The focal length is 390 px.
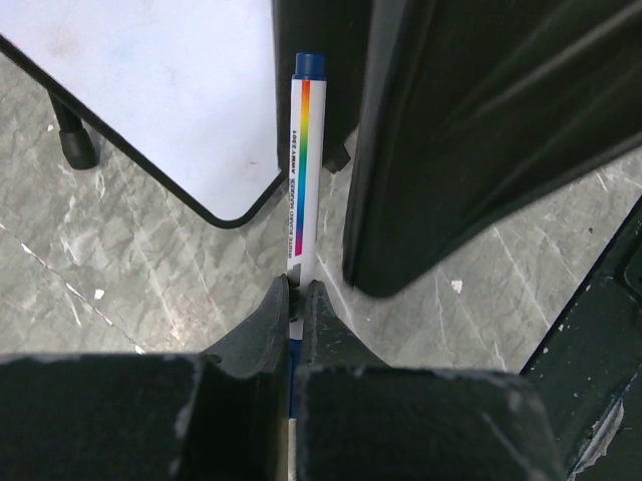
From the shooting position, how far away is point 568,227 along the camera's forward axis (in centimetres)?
29.5

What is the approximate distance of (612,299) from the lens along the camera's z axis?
0.943ft

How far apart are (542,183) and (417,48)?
0.128 feet

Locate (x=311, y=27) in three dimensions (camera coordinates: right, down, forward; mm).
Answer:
(-3, -72, 131)

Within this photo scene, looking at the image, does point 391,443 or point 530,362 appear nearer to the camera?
point 391,443

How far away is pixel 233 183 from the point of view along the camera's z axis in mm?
239

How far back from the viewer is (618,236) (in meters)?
0.297

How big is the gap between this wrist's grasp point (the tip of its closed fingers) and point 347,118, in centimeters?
6.8

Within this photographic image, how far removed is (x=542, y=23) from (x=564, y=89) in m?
0.013

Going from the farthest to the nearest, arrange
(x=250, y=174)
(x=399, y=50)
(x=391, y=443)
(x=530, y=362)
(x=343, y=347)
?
1. (x=530, y=362)
2. (x=250, y=174)
3. (x=343, y=347)
4. (x=399, y=50)
5. (x=391, y=443)

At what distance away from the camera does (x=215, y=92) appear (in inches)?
8.58

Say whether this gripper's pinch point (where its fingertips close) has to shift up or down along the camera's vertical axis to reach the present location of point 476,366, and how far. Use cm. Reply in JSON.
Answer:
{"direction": "down", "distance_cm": 6.8}

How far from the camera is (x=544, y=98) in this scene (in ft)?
0.230

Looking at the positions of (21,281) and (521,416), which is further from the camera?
(21,281)

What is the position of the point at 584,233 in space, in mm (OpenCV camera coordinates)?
(201, -7, 296)

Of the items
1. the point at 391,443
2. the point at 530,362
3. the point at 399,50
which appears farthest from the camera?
the point at 530,362

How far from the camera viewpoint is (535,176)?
79 millimetres

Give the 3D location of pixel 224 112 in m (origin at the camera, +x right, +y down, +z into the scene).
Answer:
(-0.055, -0.075, 0.224)

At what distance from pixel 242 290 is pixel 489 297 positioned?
175 millimetres

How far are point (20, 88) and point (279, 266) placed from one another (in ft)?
0.719

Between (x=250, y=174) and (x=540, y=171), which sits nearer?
(x=540, y=171)

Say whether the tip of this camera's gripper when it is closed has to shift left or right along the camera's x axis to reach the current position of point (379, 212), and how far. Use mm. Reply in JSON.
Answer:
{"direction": "right", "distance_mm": 18}

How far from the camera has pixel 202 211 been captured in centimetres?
23.3

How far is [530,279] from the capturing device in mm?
286

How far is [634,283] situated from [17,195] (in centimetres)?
43.7

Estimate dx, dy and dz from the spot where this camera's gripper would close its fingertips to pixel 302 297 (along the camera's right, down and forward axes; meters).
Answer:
(0.001, -0.001, -0.027)
